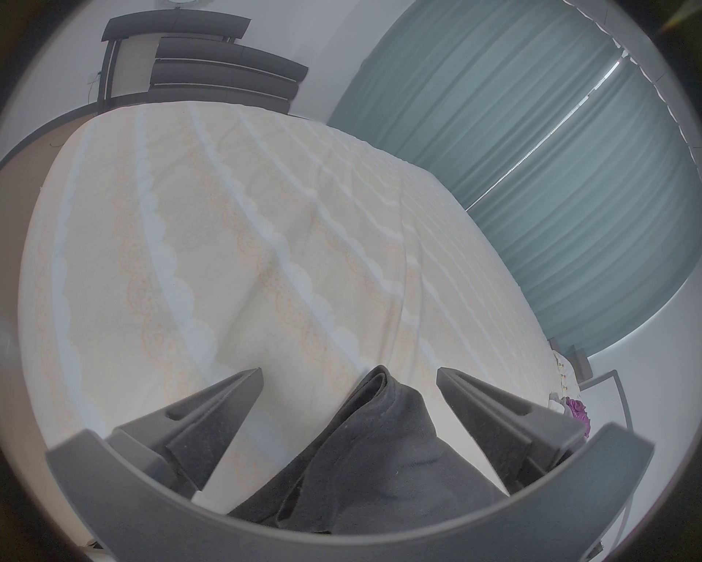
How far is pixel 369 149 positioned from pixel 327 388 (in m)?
0.610

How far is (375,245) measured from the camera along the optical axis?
0.706ft

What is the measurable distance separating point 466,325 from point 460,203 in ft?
4.444

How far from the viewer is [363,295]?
6.45 inches

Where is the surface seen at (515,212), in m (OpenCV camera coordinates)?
(1.148, -0.480, 1.010)

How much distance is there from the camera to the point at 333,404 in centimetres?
10.5

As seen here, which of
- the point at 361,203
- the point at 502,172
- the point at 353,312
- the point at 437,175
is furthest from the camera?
the point at 437,175

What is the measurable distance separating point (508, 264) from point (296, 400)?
1.603m

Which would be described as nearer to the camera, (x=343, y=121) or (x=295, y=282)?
(x=295, y=282)

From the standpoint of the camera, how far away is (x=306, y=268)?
0.146 metres

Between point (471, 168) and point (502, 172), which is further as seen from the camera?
point (471, 168)

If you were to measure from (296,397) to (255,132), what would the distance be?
0.328 meters

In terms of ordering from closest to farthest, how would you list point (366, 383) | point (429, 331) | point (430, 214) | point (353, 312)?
point (366, 383) < point (353, 312) < point (429, 331) < point (430, 214)

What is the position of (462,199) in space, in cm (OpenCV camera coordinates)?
(83.6, -60.7, 122.1)

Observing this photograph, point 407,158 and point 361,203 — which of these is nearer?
point 361,203

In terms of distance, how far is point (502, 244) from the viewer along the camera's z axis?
113.2cm

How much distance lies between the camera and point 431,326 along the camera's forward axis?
0.198m

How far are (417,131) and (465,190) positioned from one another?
2.040 feet

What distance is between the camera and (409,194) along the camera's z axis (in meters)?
0.425

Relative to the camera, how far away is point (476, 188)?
3.712 ft

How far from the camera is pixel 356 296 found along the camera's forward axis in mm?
160

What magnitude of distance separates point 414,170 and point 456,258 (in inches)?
21.52

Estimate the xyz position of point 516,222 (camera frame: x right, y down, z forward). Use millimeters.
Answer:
(1163, -408, 1026)
